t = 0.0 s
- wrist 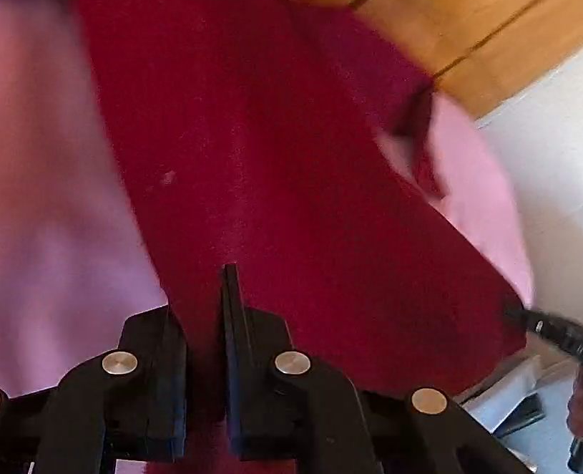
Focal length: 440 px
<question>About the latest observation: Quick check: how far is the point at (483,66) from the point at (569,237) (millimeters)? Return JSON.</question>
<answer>{"result_mm": 596}</answer>
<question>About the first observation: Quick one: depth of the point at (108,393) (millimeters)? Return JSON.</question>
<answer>{"result_mm": 70}</answer>
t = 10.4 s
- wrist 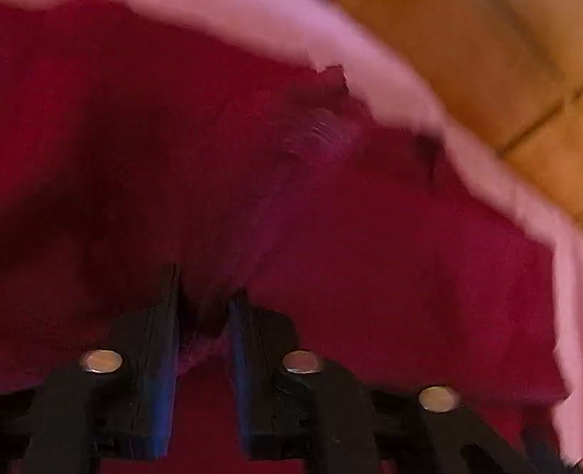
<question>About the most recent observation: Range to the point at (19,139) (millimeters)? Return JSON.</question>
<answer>{"result_mm": 131}</answer>
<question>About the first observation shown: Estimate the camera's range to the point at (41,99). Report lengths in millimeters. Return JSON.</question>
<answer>{"result_mm": 210}</answer>
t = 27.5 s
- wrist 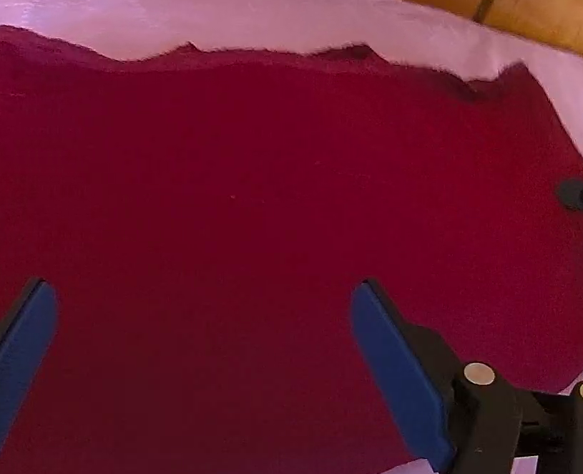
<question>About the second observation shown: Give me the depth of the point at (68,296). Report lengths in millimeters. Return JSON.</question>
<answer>{"result_mm": 134}</answer>
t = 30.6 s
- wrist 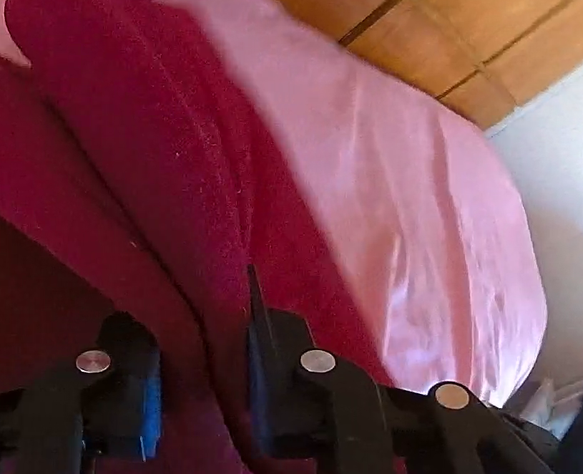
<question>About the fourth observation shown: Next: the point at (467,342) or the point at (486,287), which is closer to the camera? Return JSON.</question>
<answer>{"result": "point at (467,342)"}</answer>
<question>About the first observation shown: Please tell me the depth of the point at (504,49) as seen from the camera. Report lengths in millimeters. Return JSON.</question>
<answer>{"result_mm": 1046}</answer>
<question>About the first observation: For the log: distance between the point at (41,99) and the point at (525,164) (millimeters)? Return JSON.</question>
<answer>{"result_mm": 1394}</answer>
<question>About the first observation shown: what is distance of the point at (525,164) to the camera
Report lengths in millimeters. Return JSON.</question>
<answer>{"result_mm": 1267}</answer>
